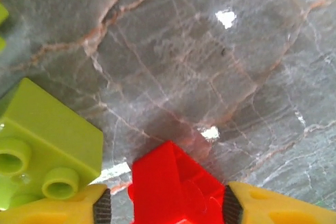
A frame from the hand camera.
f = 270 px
<question>Figure out the distance from the fingertips to the red brick at (172, 194). [millimetres] Return JSON.</question>
<answer>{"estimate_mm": 9}</answer>
